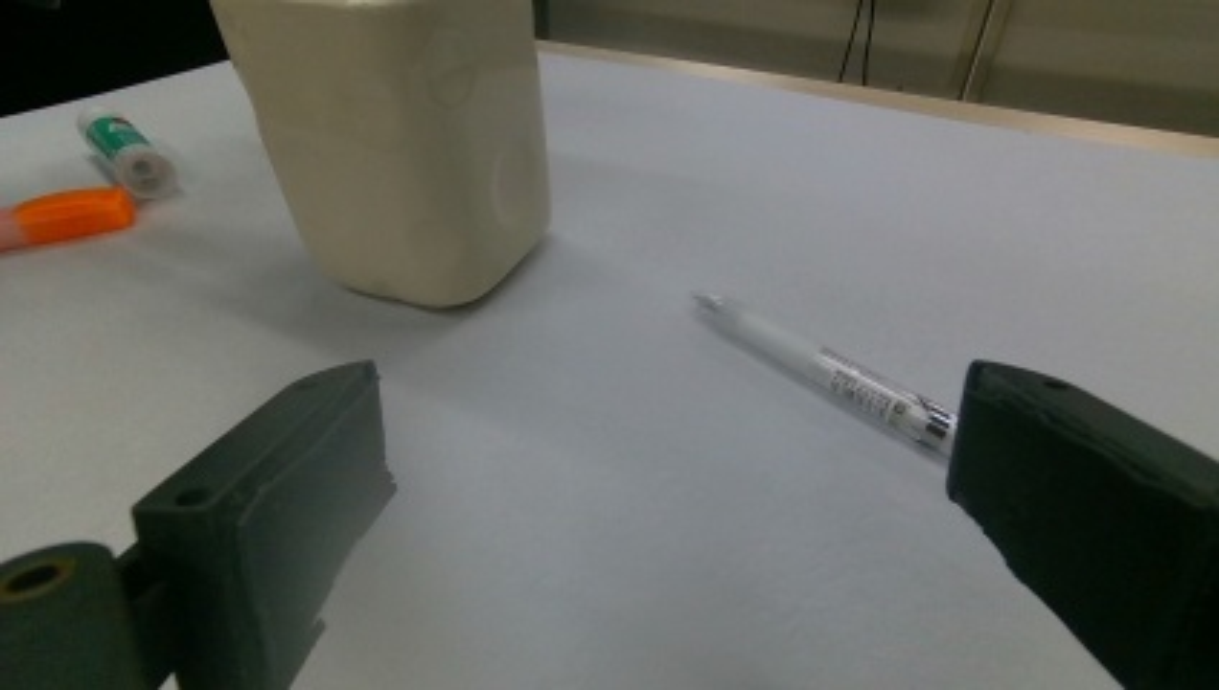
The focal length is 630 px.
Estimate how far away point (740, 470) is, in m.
0.173
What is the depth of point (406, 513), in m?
0.166
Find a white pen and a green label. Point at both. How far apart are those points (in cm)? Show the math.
White pen: at (826, 369), depth ≈ 19.4 cm
Green label: at (127, 148), depth ≈ 31.2 cm
Difference in the image plane ≈ 32.7 cm
Depth difference = 31.2 − 19.4 = 11.8 cm
Straight-line distance = √(difference in the image plane² + depth difference²) = √(32.7² + 11.8²) = 34.8 cm
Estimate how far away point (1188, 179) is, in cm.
29.2
